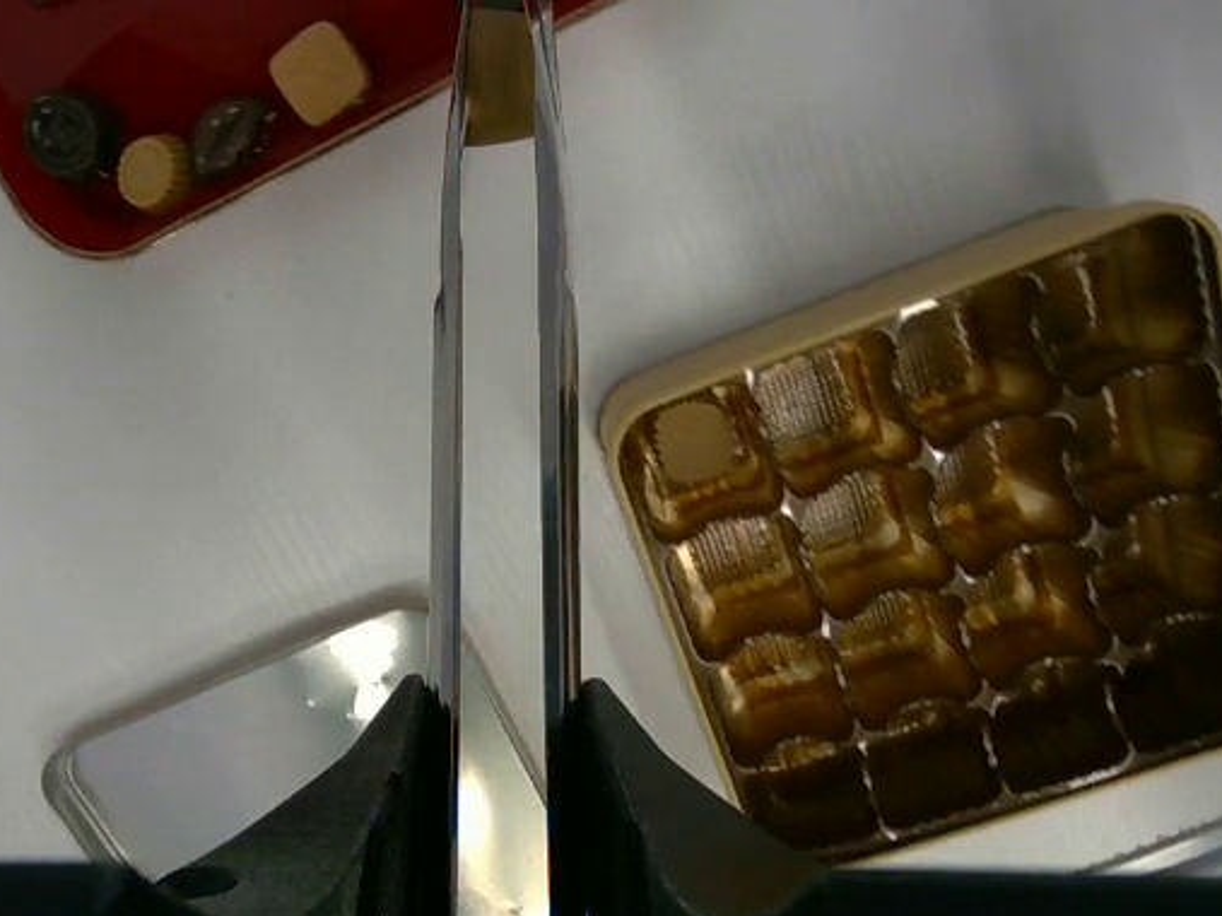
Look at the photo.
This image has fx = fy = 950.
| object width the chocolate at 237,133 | 18 mm. |
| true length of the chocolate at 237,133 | 27 mm. |
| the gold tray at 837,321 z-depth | 276 mm. |
